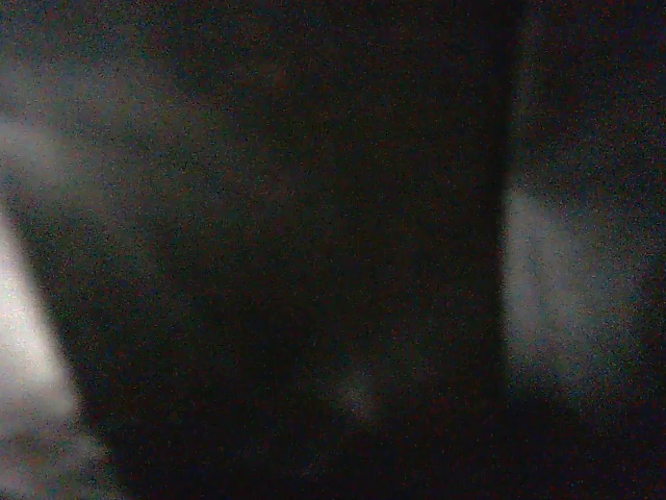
Could you estimate how far pixel <470, 346> is from the camera in metres? -> About 0.038 meters from the camera.
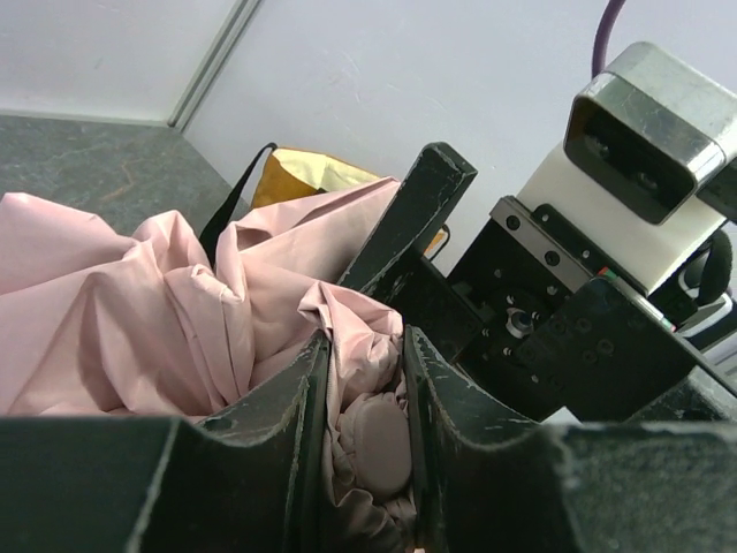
Could you estimate how far pixel <438, 347> is from the camera in metres? -> About 0.208 meters from the camera.
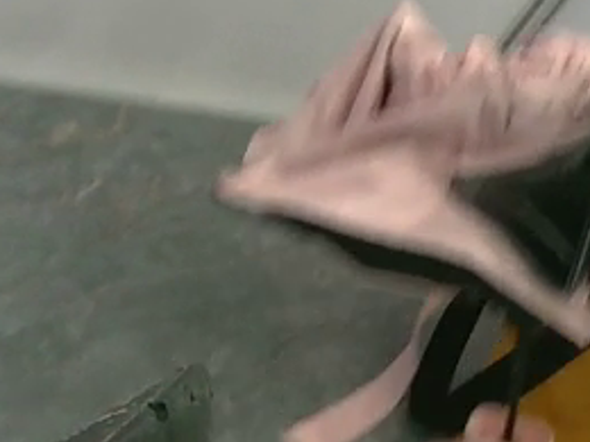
Could you estimate how far pixel <187, 55> is from the camera in metres? -> About 0.876 meters from the camera.
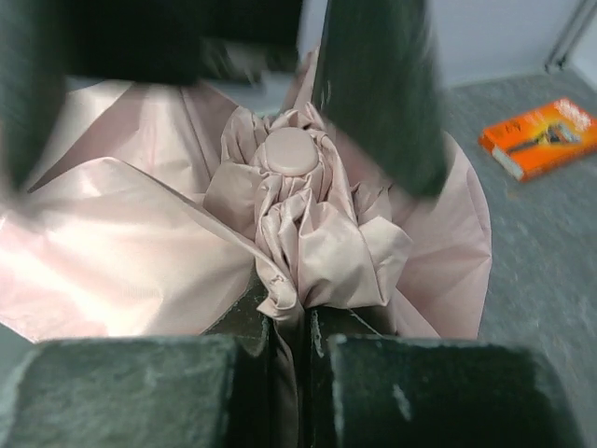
Could you estimate how far pixel <69, 315> is from the camera in metres? -> About 0.146 meters from the camera.
